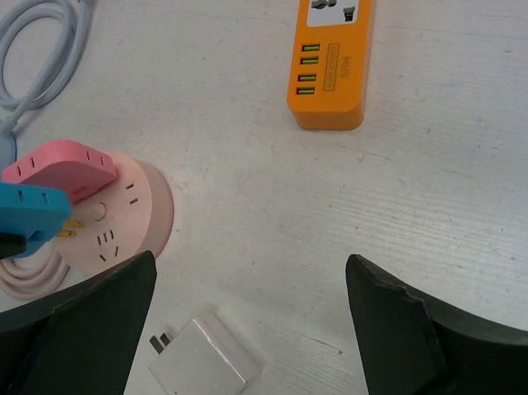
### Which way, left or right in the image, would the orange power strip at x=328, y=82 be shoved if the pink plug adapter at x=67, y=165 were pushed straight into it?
right

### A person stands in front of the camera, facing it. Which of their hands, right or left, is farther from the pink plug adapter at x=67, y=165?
left

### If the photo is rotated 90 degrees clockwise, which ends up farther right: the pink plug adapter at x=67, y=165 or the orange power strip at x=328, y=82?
the orange power strip

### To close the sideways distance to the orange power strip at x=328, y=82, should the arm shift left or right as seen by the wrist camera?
right

